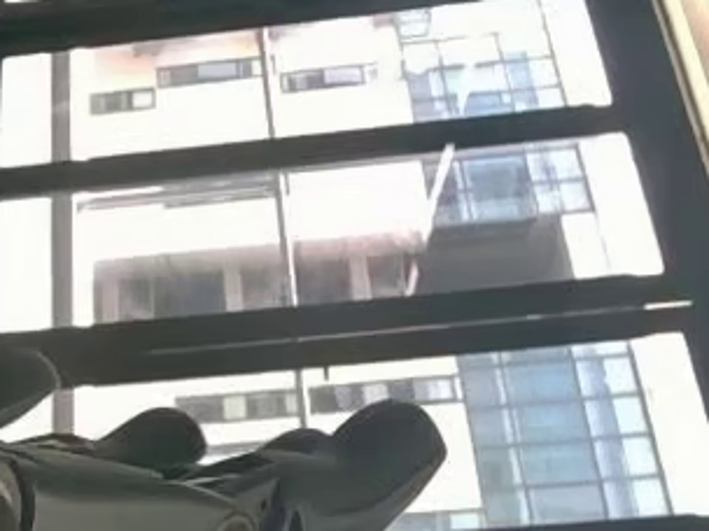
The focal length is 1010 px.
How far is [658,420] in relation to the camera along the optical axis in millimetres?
2752

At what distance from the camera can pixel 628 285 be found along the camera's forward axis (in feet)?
9.24

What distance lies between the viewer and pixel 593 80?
116.39 inches

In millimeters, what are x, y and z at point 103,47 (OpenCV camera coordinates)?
(-800, -697, 3091)

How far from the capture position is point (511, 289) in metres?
2.83

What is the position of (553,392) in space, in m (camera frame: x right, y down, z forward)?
(0.497, 0.323, 2.789)

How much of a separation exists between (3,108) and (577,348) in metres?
1.84

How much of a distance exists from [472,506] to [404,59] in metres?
1.26

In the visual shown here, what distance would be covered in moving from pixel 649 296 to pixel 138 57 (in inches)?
64.05

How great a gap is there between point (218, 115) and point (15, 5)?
750mm

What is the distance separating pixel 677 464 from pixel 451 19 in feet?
4.42

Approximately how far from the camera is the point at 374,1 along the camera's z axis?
3028 millimetres

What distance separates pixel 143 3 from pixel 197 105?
0.37 meters

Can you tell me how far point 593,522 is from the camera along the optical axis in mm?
2711

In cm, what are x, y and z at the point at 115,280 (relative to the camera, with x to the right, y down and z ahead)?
(-71.9, 4.7, 295.5)

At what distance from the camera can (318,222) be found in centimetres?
293.7

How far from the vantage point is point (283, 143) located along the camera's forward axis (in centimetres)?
299.3

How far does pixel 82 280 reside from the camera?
2961 mm
